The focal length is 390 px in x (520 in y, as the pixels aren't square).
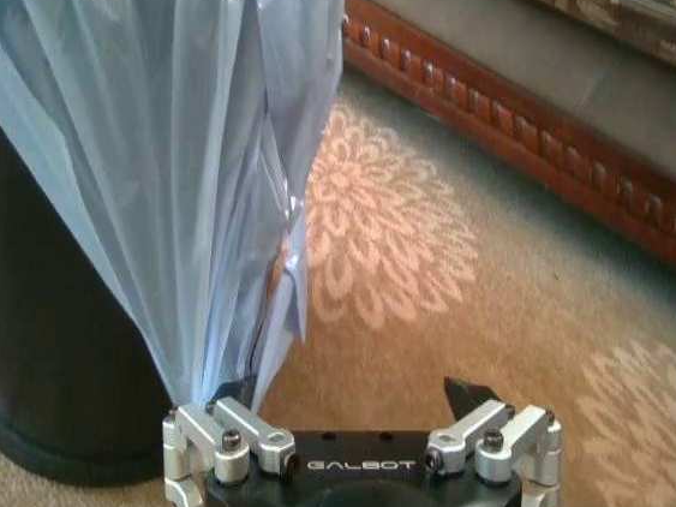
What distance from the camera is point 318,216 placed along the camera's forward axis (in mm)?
535

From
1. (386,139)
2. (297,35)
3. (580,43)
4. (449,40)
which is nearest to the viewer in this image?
(297,35)

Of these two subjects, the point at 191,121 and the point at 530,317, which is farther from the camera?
the point at 530,317

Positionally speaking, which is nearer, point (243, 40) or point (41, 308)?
point (243, 40)

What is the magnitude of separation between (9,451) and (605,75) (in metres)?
0.719

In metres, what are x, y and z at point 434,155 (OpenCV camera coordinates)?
(0.186, -0.143, 0.764)

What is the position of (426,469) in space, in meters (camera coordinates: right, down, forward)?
(0.028, 0.050, 0.121)

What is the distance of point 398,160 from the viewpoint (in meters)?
0.710

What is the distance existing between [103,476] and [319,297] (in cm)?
24.5

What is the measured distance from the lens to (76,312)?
0.656 ft

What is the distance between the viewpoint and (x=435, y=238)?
0.589 meters

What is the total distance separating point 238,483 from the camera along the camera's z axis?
11.2 cm

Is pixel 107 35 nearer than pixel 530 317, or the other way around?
pixel 107 35

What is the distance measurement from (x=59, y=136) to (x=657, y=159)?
69.0 cm

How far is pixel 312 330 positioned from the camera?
0.412 metres

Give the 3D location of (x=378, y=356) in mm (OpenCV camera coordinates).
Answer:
(43, 82, 415)

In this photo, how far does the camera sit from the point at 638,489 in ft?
1.327

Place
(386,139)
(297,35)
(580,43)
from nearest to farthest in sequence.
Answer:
(297,35), (580,43), (386,139)

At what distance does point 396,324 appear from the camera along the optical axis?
0.452 m

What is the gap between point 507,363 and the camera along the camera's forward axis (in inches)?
18.34

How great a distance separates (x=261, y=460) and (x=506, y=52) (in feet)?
2.011

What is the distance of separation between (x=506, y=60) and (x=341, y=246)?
1.111 ft

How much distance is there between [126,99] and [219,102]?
0.033 meters
